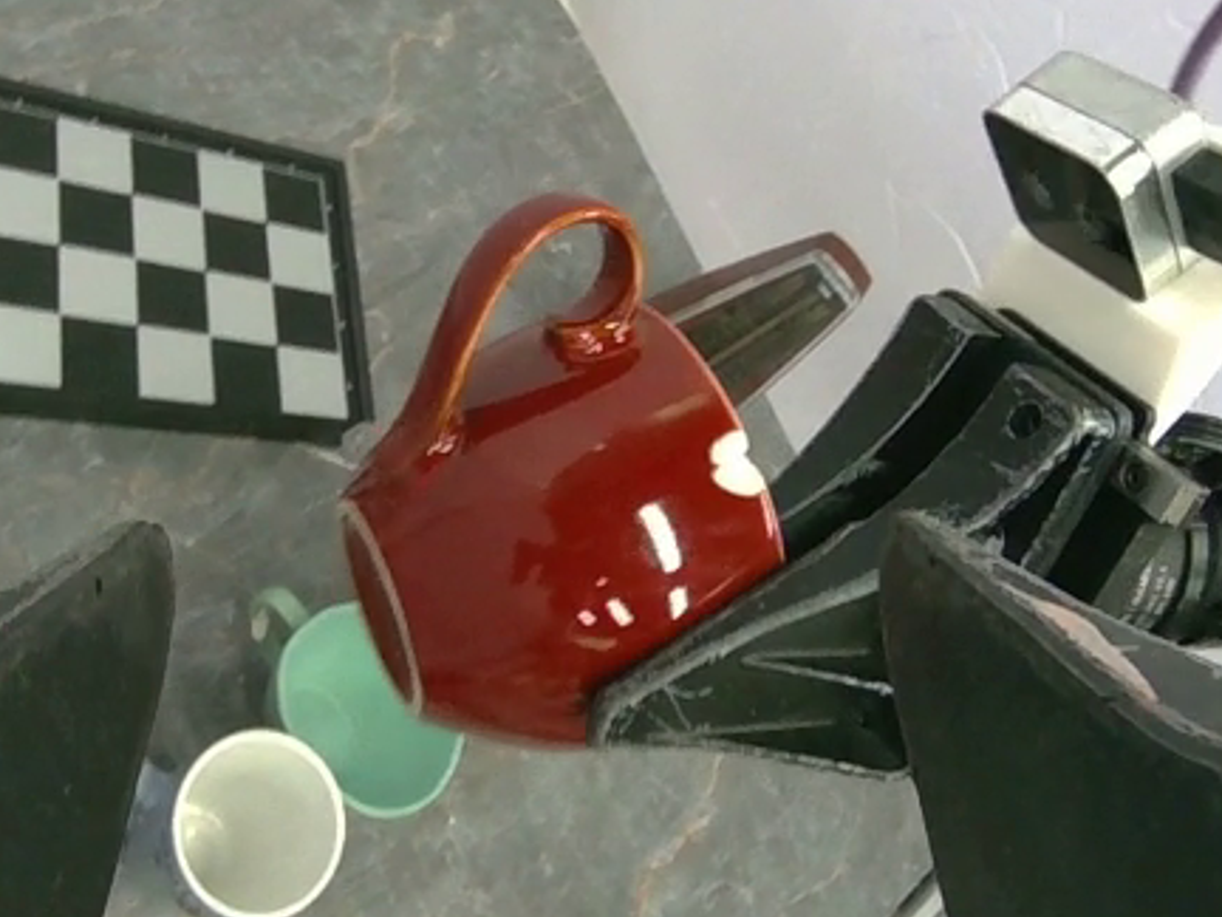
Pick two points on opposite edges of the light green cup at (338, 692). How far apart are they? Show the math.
Actual size ≈ 11.9 cm
Opposite edges: (260, 593), (426, 804)
Apparent size = sqrt((426 - 260)^2 + (804 - 593)^2) = 268 px
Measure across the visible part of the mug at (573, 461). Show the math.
Actual size ≈ 9.5 cm
Opposite edges: (355, 583), (716, 382)
Apparent size = sqrt((716 - 355)^2 + (583 - 382)^2) = 413 px
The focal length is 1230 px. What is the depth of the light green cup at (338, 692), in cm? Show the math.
Depth = focal length * actual size / apparent size = 1230 * 11.9 / 268 = 54.6 cm
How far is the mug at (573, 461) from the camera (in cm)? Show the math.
Depth = focal length * actual size / apparent size = 1230 * 9.5 / 413 = 28.3 cm
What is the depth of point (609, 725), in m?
0.263
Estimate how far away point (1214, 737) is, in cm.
8.1
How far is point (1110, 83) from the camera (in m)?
0.250
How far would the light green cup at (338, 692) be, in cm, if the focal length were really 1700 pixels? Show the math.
Depth = focal length * actual size / apparent size = 1700 * 11.9 / 268 = 75.5 cm
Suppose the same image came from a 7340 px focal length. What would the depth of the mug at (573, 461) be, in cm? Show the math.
Depth = focal length * actual size / apparent size = 7340 * 9.5 / 413 = 168.8 cm
